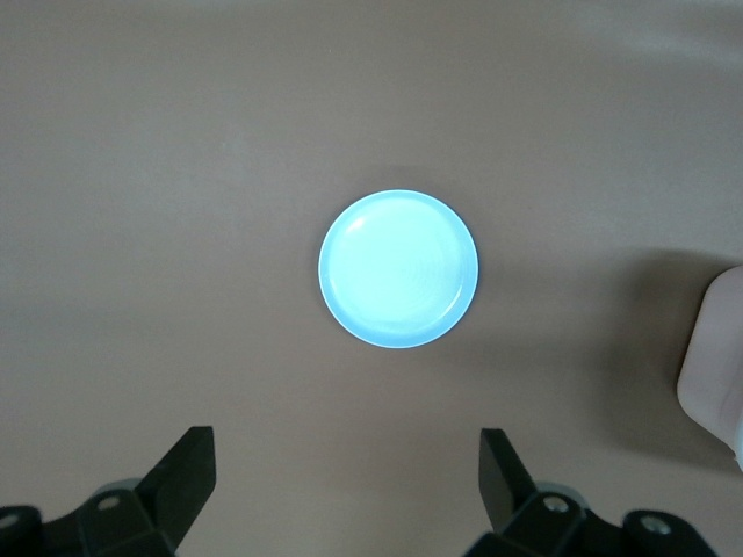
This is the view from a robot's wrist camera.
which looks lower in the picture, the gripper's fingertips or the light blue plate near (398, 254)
the gripper's fingertips
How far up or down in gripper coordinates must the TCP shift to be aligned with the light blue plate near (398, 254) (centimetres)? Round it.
6 centimetres up
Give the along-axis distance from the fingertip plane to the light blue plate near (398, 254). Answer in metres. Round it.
0.38 metres
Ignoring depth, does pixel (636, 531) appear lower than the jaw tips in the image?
yes
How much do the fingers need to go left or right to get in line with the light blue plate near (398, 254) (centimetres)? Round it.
4 centimetres right
